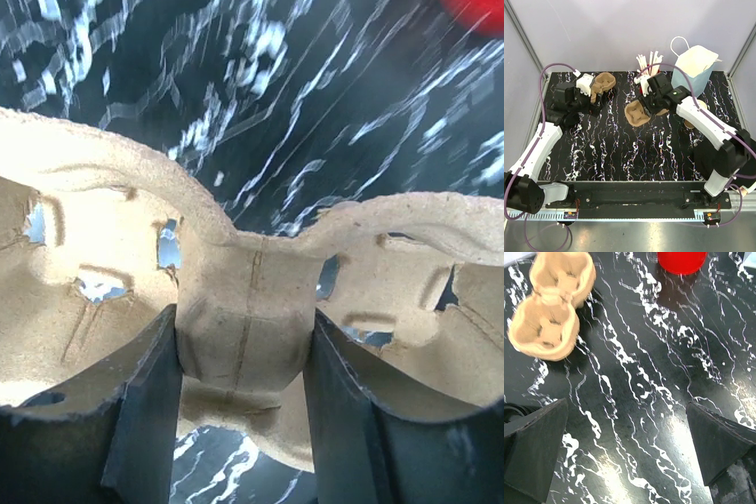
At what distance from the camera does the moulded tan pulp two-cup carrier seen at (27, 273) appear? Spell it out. one hundred sixty-two millimetres
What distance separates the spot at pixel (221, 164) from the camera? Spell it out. three hundred twenty-two millimetres
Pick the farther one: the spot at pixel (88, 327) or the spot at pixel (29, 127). the spot at pixel (88, 327)
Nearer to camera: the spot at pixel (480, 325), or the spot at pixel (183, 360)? the spot at pixel (183, 360)
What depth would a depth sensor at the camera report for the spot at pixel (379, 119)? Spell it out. three hundred twenty-two millimetres
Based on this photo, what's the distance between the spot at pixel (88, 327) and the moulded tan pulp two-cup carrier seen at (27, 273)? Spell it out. thirty millimetres
